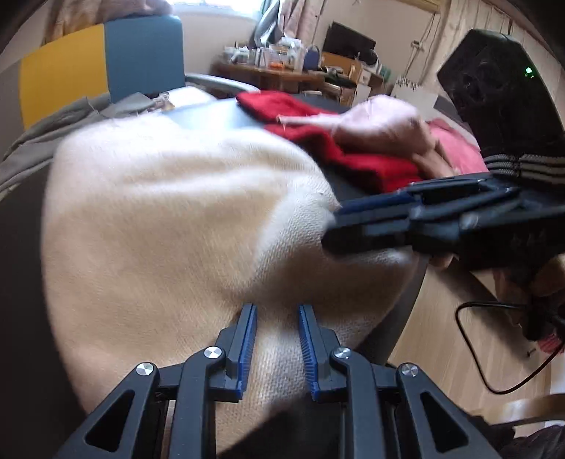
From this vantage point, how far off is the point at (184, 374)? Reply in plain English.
From the lens, the point at (184, 374) is about 6 centimetres away.
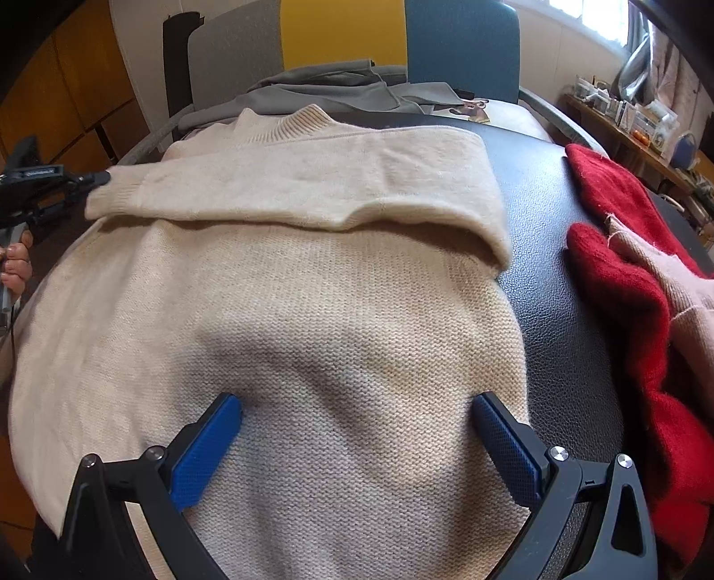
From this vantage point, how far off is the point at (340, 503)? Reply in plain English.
From the lens, the point at (340, 503) is about 9 centimetres away.
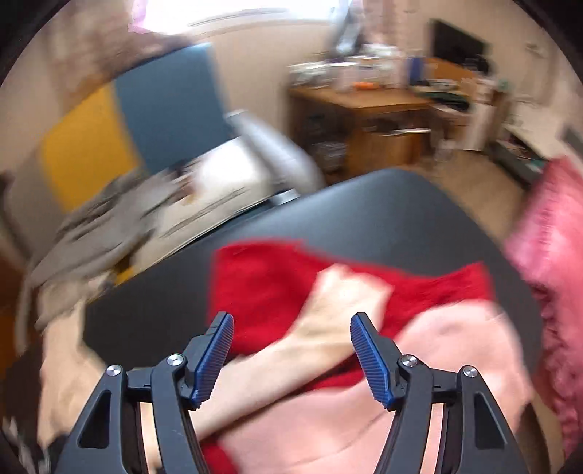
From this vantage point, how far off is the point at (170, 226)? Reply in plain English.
From the lens, the point at (170, 226) is about 58 centimetres away.
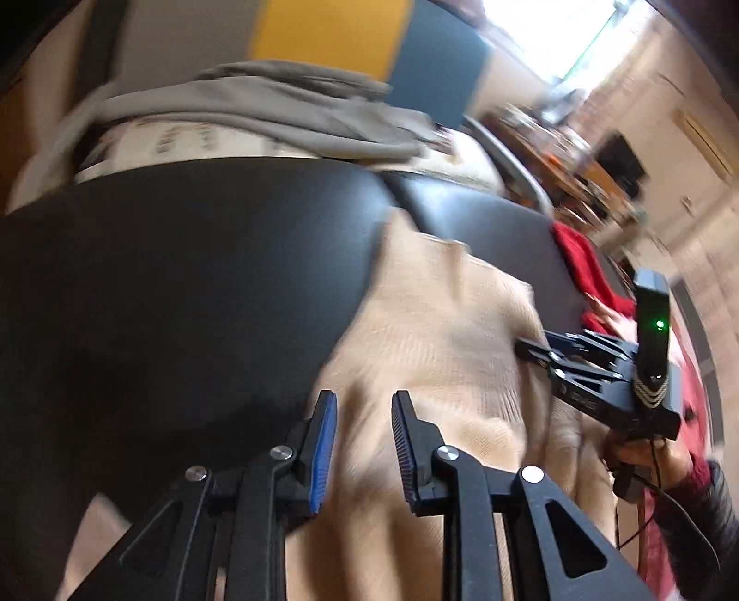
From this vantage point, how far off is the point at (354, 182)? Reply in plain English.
From the lens, the point at (354, 182) is about 29 centimetres away.
